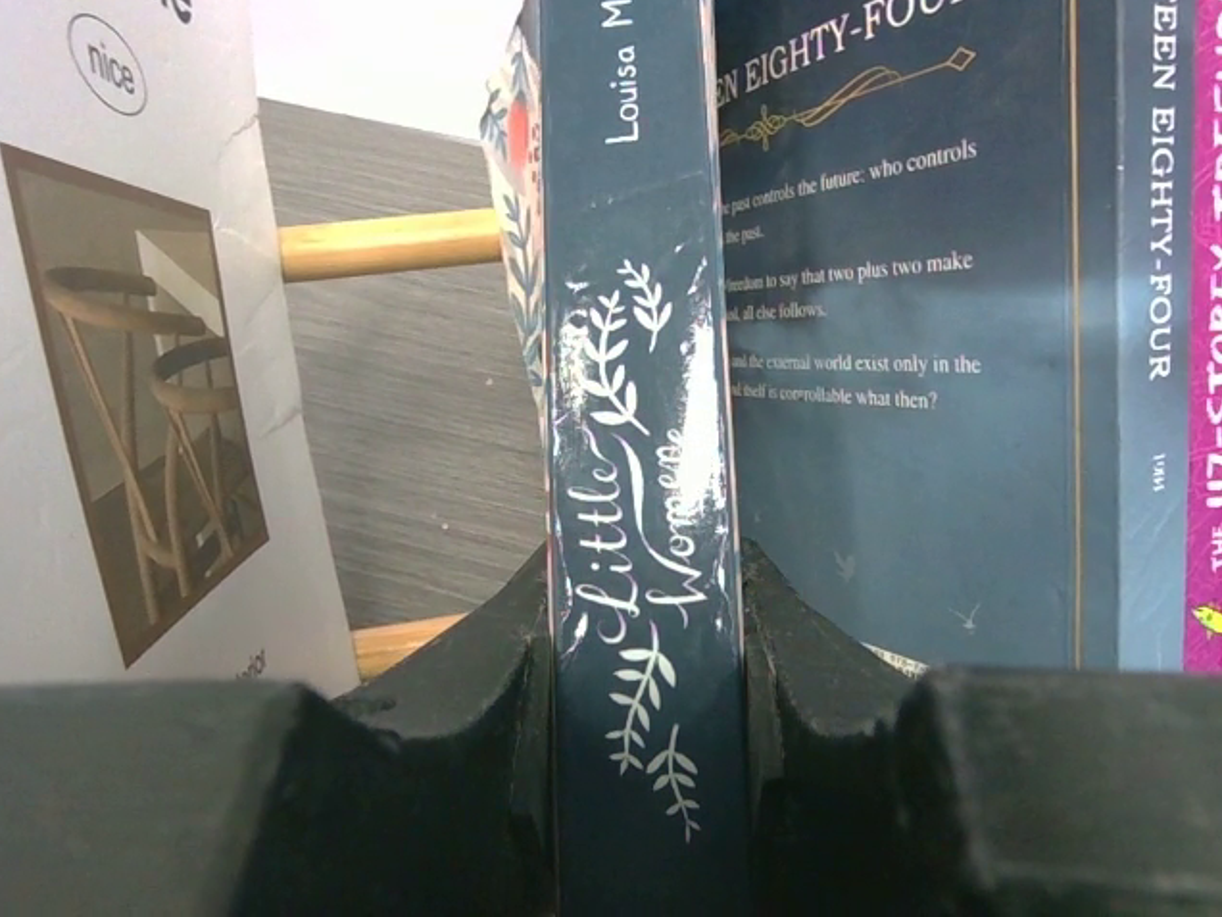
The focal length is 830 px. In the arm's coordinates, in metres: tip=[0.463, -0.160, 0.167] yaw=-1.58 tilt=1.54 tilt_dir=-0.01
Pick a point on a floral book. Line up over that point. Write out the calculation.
Floral book: at (600, 120)
Where the gripper would land: (650, 560)
Gap right in the picture ≈ -0.011 m
Gap up in the picture ≈ 0.012 m
Picture right, in the arm's axes = (cos(yaw), sin(yaw)) = (cos(-1.58), sin(-1.58)) = (-0.009, -1.000)
Picture up, in the arm's axes = (-sin(yaw), cos(yaw)) = (1.000, -0.009)
Move = gap right × picture right + gap up × picture up = -0.011 × (-0.009, -1.000) + 0.012 × (1.000, -0.009) = (0.012, 0.011) m
Target = tip + move = (0.463, -0.160) + (0.012, 0.011) = (0.475, -0.149) m
Distance to move = √(0.012² + 0.011²) = 0.016 m
Lined up to begin with (within 0.02 m)? 0.016 < 0.02, so yes
